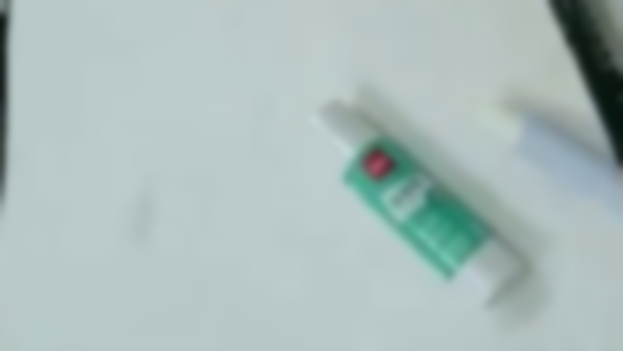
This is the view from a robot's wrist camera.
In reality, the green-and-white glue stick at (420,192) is 22 mm wide.
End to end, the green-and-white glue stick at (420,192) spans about 92 mm.
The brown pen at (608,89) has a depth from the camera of 222 mm.
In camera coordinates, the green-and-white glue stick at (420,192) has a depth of 255 mm.
